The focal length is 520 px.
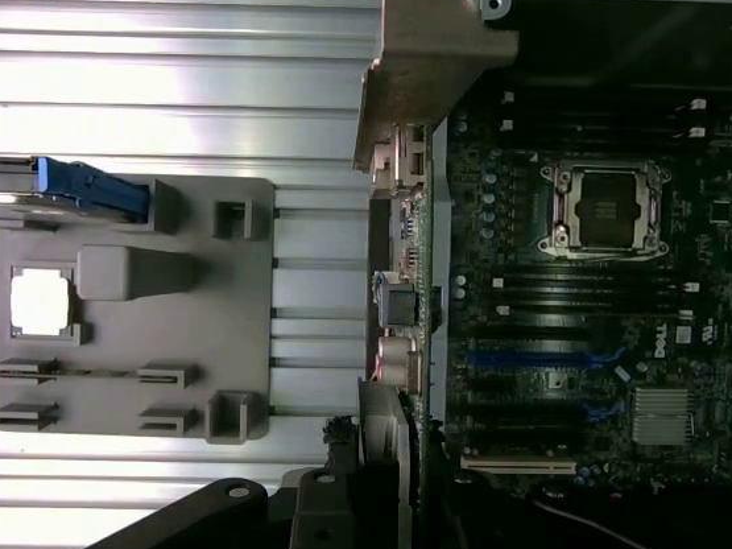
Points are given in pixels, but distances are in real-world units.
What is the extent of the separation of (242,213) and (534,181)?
0.22 m

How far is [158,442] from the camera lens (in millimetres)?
413

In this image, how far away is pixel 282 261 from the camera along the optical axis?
41.4cm

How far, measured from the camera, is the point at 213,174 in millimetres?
411

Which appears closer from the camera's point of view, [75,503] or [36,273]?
[36,273]

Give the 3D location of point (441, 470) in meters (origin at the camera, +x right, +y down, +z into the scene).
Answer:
(0.017, 0.044, 0.116)

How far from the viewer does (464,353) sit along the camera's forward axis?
0.40 metres

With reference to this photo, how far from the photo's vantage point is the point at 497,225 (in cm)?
39.9

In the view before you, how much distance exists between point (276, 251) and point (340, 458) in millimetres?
307

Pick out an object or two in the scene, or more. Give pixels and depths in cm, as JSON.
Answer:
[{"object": "motherboard", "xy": [592, 297], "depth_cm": 40.1}, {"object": "grey tray", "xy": [185, 330], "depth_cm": 40.7}, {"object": "ribbed table", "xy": [160, 73], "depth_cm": 40.9}, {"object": "gpu", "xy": [401, 448], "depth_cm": 12.4}]

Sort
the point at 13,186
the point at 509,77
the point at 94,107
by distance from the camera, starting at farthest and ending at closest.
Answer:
the point at 94,107 > the point at 509,77 > the point at 13,186

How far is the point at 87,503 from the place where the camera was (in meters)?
0.41

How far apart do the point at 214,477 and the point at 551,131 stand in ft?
1.25

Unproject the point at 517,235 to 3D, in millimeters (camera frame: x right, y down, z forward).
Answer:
(116, -30, 399)

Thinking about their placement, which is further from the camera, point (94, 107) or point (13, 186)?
point (94, 107)

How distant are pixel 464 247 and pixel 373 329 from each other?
3.68 inches

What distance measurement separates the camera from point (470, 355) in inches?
15.75

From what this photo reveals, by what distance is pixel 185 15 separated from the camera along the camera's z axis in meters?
0.41
